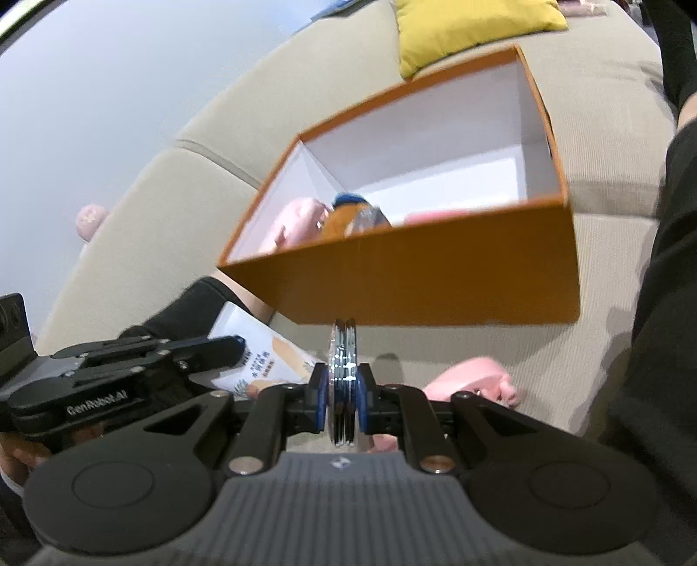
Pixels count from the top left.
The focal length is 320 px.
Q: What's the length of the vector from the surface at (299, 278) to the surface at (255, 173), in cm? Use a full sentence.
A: distance from the surface at (299, 278) to the surface at (255, 173) is roughly 32.8 centimetres
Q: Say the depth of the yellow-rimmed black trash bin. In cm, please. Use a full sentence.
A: I can't find the yellow-rimmed black trash bin in this picture.
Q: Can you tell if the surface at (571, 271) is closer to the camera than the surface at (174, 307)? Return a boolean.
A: True
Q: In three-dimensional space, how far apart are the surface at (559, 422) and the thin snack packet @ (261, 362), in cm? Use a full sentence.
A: The distance of the surface at (559, 422) from the thin snack packet @ (261, 362) is about 19.4 centimetres.
